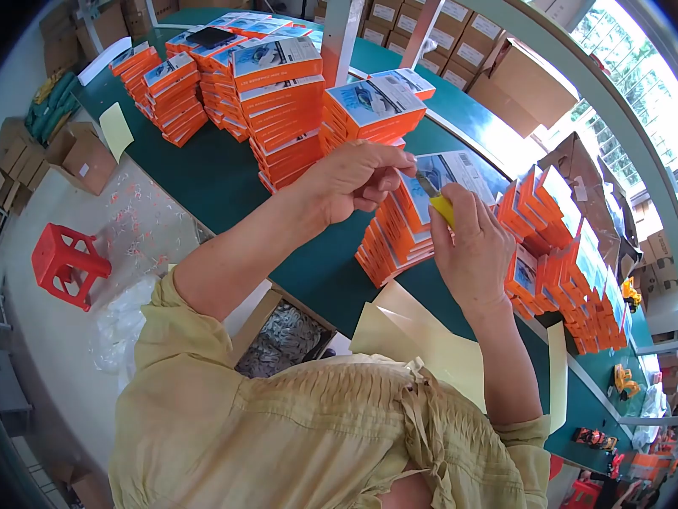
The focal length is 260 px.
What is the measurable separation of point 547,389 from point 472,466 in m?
0.739

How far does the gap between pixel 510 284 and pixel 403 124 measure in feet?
1.469

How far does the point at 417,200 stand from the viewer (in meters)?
0.286

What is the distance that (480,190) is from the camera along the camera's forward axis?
30.0 cm

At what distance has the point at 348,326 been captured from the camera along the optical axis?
55.6 cm

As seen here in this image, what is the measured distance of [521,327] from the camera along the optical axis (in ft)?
1.976

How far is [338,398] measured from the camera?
206 mm

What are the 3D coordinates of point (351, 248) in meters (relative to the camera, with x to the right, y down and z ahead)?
(0.028, -0.014, 0.594)

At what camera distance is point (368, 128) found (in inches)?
12.49

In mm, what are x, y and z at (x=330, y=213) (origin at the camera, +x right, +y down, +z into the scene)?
(-8, -37, 235)

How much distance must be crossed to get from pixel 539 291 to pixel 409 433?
558 millimetres

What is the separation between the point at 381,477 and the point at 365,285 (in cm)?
44.4

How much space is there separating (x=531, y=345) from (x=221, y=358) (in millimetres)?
807

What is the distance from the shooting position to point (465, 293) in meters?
0.223

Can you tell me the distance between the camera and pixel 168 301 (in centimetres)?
21.7

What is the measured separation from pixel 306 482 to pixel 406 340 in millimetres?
472

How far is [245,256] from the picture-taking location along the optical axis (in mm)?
232

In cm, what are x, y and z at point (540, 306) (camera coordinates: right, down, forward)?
(54.0, 13.2, 53.1)
